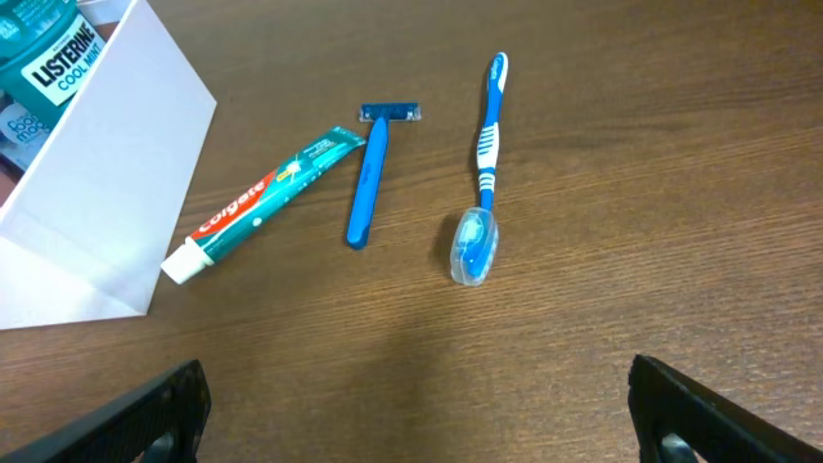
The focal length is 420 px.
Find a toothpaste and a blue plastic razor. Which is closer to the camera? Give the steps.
Toothpaste: at (221, 233), depth ≈ 24.3 cm
Blue plastic razor: at (381, 113), depth ≈ 29.3 cm
Depths: 24.3 < 29.3
Answer: toothpaste
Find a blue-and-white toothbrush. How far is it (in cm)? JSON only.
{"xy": [472, 248], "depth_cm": 20.6}
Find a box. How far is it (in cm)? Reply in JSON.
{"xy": [90, 211], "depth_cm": 21.2}
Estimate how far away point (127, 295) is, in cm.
23.1
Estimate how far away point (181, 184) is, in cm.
28.8
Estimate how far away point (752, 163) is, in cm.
22.6
